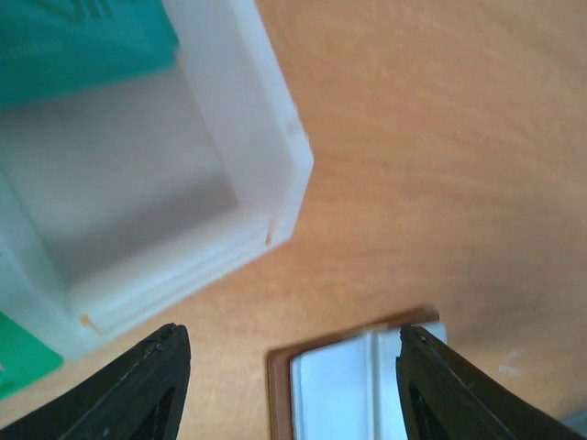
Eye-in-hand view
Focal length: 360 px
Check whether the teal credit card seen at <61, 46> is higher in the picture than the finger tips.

yes

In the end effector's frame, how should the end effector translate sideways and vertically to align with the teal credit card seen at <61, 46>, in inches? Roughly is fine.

4in left, 3in up

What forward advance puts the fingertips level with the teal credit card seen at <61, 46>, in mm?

about 102mm

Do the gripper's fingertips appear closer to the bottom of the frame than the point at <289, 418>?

no

